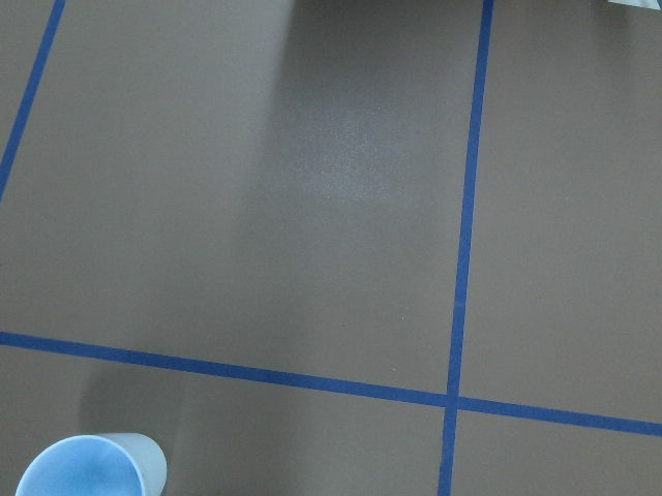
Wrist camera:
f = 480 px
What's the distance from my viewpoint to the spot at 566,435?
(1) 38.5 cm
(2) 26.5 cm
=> 1
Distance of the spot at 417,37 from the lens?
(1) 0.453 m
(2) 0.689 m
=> 1
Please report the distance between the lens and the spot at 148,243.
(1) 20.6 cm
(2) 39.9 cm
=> 2
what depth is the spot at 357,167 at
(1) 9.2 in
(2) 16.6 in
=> 2
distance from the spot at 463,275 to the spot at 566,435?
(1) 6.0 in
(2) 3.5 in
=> 1
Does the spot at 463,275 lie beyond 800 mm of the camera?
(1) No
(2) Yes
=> 1
